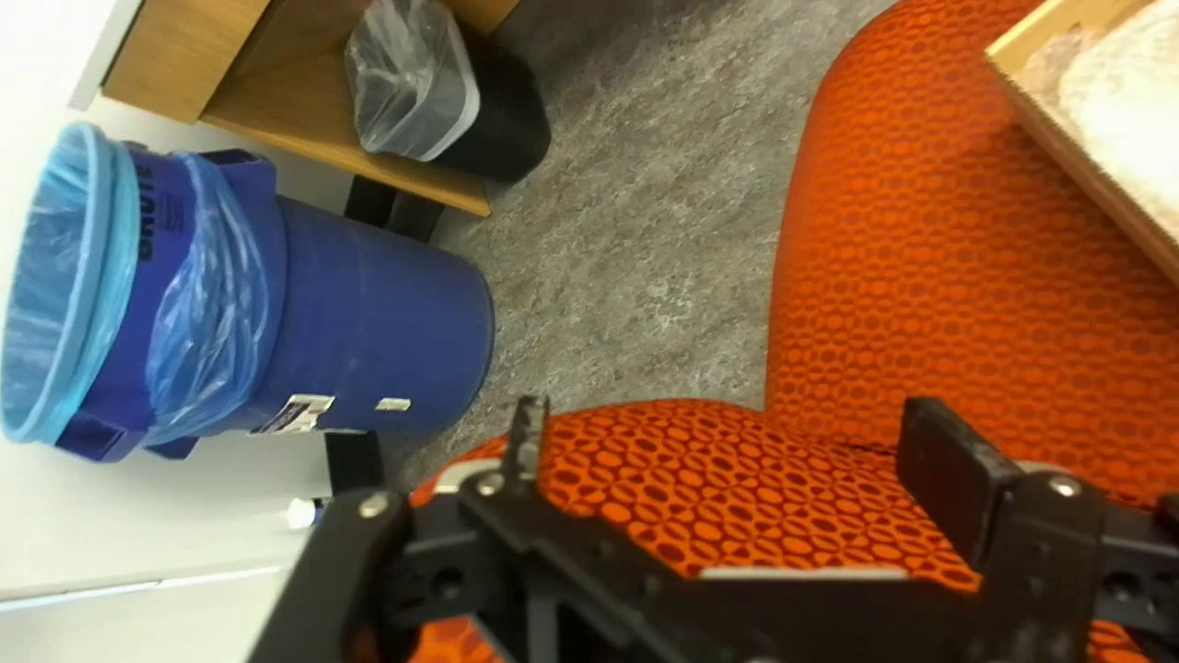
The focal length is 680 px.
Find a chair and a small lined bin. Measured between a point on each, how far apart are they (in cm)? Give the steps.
Chair: pixel (883, 303), depth ≈ 52.9 cm
Small lined bin: pixel (496, 114), depth ≈ 144.5 cm
Gap across the image ≈ 61.8 cm
Depth gap = 144.5 - 52.9 = 91.6 cm
Distance = √(gap across the image² + depth gap²) = √(61.8² + 91.6²) = 110.5 cm
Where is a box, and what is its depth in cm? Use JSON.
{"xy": [1081, 161], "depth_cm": 42.6}
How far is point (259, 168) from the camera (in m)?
1.204
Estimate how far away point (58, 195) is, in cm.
110.1
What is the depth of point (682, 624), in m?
0.076
